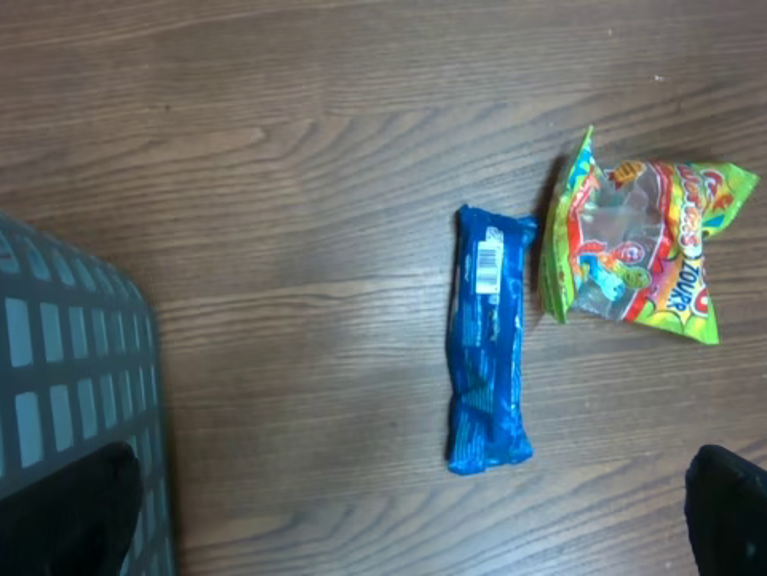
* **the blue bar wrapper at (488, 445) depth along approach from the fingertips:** 21.1 centimeters
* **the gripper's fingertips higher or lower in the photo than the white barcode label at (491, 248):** Lower
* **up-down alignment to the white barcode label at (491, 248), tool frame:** Down 6.4 centimeters
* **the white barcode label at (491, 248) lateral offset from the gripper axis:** Right 6.0 centimeters
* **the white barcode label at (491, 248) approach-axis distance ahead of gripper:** 27.4 centimeters
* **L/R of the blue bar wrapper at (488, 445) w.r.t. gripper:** Right
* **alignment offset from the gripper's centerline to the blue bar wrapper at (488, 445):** Right 5.8 centimeters, then down 18.9 centimeters
